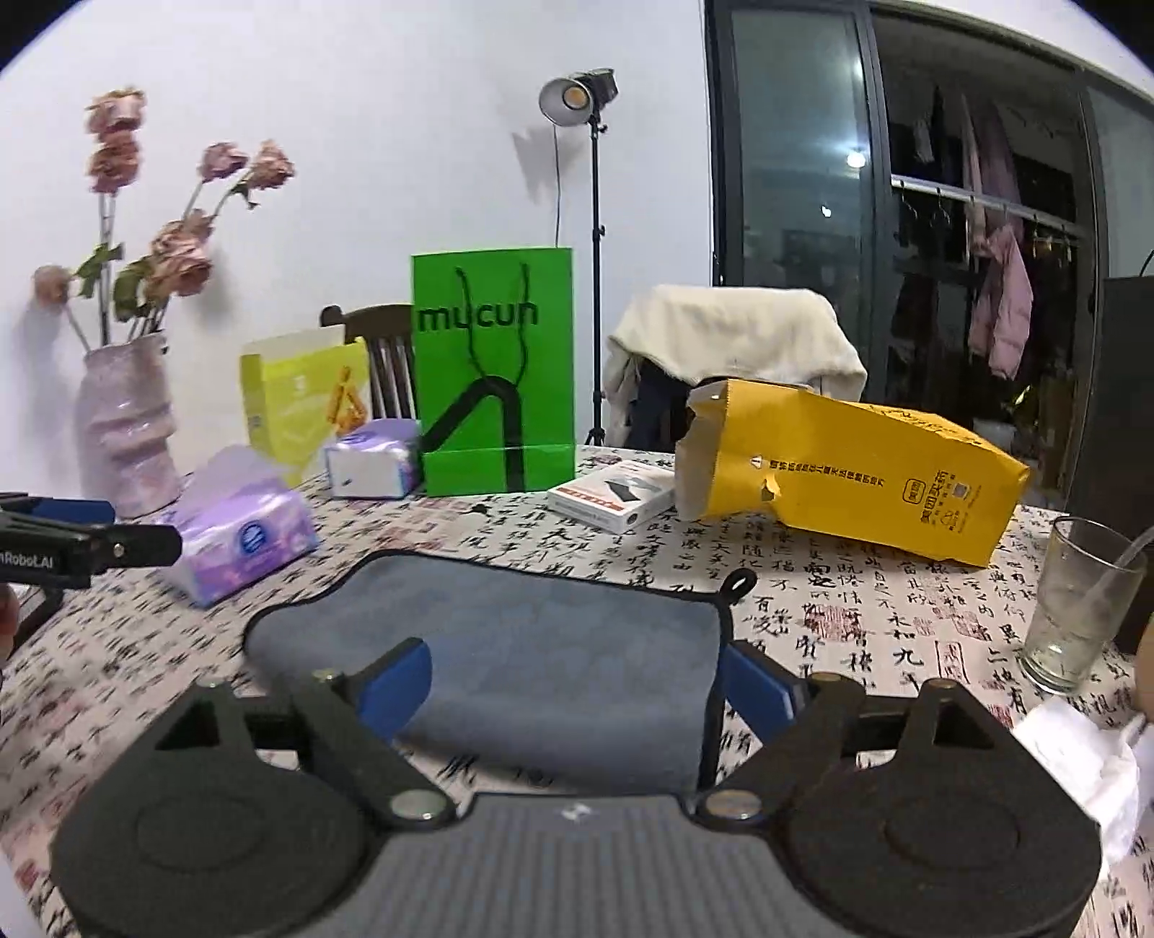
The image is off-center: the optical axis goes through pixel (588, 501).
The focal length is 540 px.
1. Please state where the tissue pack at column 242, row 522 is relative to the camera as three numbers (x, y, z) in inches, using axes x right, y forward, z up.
(-11.4, 15.4, -0.2)
